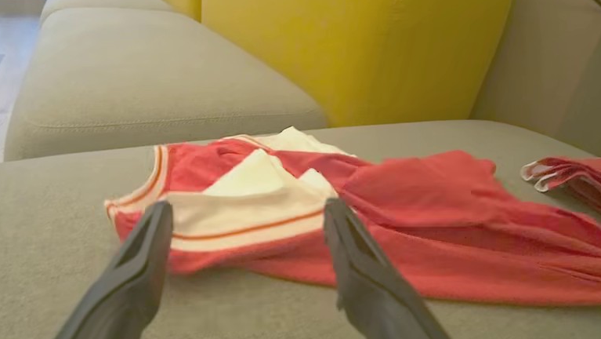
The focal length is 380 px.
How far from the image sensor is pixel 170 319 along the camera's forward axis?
0.215 meters

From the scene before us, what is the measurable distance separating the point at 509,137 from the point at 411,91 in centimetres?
20.0

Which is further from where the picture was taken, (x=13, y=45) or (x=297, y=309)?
(x=13, y=45)

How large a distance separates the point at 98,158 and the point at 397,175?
11.55 inches

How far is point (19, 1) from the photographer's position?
280.0cm

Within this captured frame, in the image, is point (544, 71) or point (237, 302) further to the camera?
point (544, 71)

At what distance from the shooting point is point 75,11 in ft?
4.026

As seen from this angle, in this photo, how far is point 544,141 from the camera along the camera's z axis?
0.661 meters

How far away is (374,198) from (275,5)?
32.45 inches

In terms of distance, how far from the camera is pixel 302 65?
90.9cm

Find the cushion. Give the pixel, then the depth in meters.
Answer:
(151, 73), 0.702 meters

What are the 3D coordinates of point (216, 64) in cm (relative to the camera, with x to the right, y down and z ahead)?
(-18.5, -23.2, 83.3)

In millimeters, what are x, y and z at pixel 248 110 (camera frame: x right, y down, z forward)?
(-93, -105, 675)

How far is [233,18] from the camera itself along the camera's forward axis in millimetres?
1248

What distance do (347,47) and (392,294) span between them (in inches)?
29.37

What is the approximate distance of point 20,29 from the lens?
93.53 inches

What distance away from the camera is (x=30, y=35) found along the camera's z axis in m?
2.259

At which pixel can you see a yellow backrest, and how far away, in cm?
(355, 12), 74.6 cm

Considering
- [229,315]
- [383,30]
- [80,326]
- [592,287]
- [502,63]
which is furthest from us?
[502,63]
